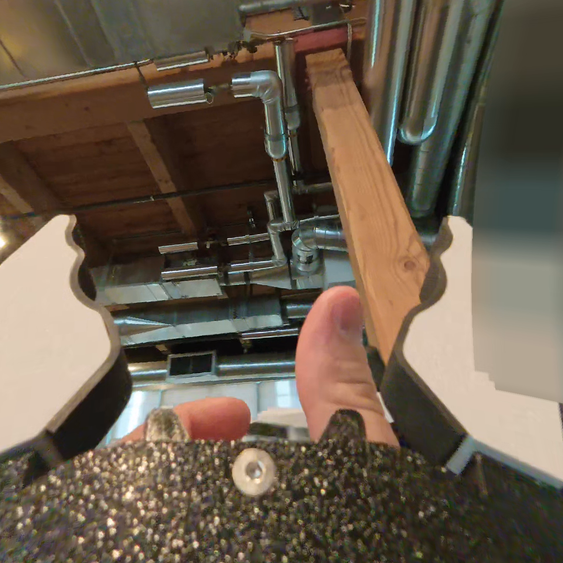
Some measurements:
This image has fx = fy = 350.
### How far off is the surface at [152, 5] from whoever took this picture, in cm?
~115.2 cm

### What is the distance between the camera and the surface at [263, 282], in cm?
~329.7 cm

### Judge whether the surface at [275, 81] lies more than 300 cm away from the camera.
Nope

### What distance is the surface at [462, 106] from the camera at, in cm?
~170.6 cm

